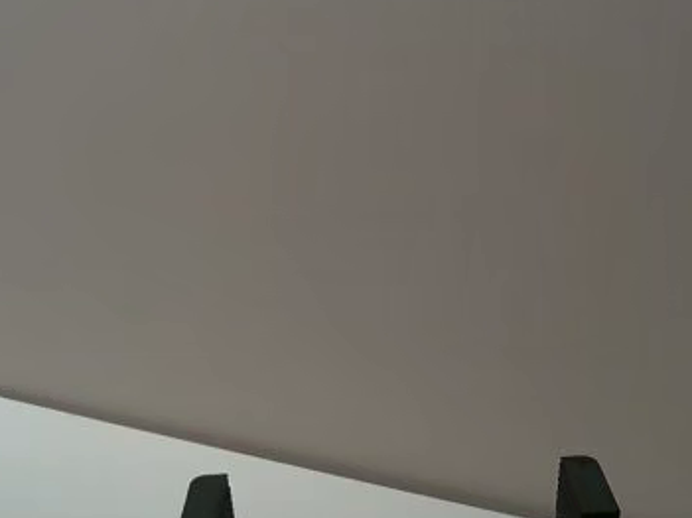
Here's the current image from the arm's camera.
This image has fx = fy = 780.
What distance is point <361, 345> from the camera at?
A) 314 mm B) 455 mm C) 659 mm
B
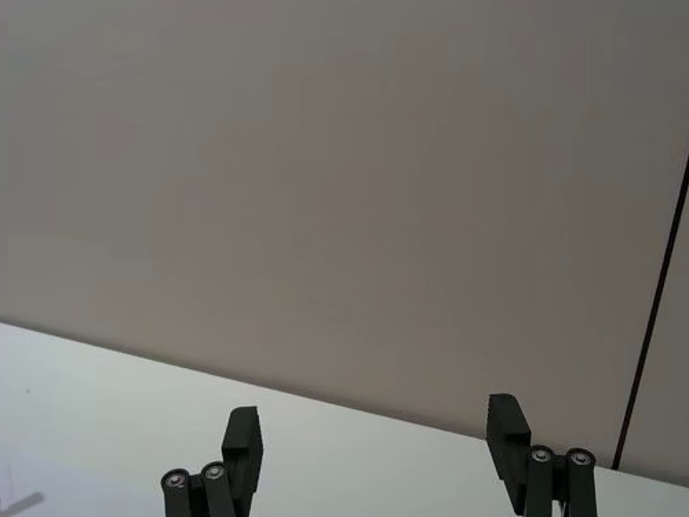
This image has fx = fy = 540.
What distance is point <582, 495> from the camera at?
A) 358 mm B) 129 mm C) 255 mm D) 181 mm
B
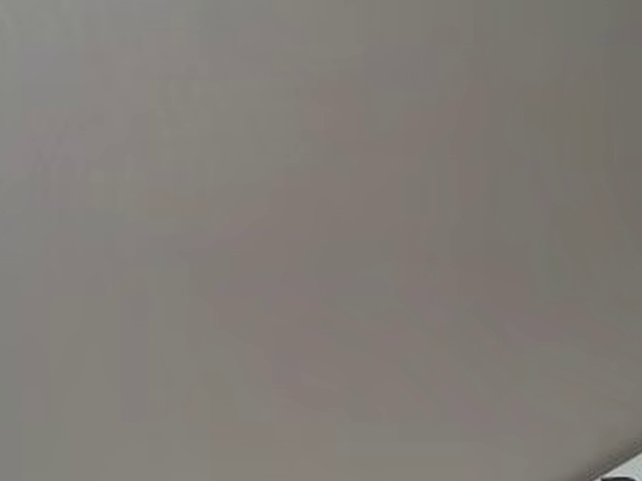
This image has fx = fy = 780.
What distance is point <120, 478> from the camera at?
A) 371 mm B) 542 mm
A
